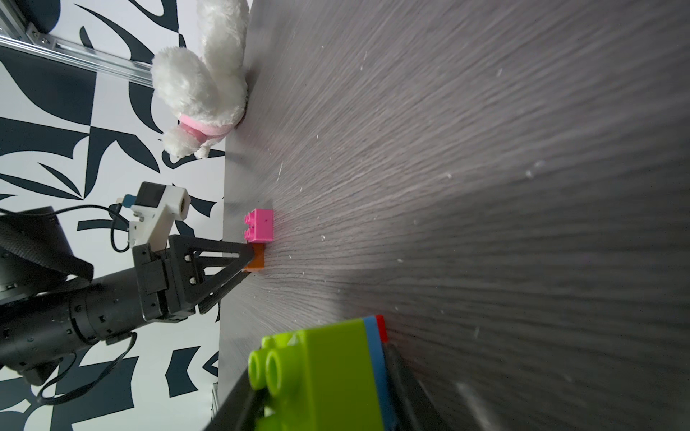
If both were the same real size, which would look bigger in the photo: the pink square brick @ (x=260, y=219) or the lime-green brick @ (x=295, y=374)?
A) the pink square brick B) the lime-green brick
B) the lime-green brick
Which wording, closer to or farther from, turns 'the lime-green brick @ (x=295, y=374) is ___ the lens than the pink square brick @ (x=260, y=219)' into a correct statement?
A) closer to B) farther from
A) closer to
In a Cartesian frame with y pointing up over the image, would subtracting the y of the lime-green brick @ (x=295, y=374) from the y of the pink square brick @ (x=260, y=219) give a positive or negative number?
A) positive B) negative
A) positive
